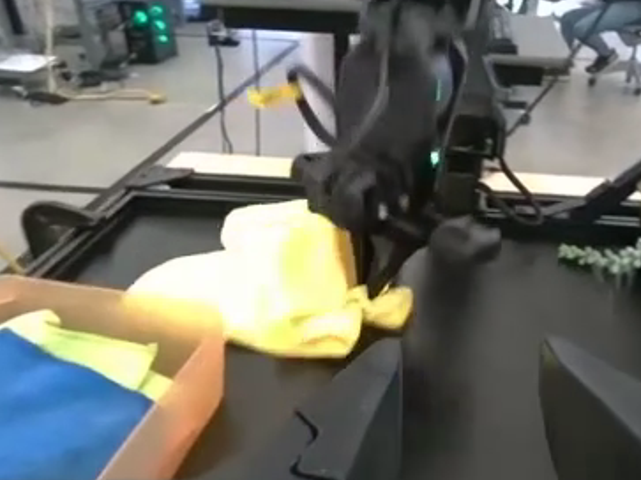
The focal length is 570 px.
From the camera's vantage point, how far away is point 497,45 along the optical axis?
110.9 centimetres

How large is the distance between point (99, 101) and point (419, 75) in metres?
4.207

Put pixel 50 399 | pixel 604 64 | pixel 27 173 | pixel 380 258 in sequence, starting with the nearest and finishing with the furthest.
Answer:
pixel 50 399
pixel 380 258
pixel 27 173
pixel 604 64

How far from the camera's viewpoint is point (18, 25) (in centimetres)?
449.4

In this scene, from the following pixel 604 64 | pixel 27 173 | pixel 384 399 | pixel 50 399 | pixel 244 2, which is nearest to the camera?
pixel 384 399

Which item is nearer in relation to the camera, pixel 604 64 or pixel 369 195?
pixel 369 195

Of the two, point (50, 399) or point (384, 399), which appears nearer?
point (384, 399)

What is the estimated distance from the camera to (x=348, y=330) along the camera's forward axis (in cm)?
44.4

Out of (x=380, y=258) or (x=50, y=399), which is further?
(x=380, y=258)

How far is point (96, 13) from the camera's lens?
14.993 ft

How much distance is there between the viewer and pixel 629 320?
462 millimetres

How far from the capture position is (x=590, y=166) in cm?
283.2

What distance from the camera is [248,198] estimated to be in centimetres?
69.0

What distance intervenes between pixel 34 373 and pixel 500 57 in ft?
3.310

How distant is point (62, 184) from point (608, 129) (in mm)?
3040

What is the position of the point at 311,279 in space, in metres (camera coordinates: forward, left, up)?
(0.467, 0.005, -0.032)

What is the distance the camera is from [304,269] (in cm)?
46.8

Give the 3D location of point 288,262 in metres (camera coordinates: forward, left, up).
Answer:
(0.469, 0.023, -0.018)

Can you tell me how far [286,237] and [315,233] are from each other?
2.3 cm

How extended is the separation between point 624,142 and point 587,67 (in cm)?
161.1

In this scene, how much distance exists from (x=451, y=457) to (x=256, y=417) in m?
0.136

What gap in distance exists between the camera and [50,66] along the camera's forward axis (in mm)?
4311

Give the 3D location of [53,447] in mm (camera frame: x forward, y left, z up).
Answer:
(336, 144, -115)
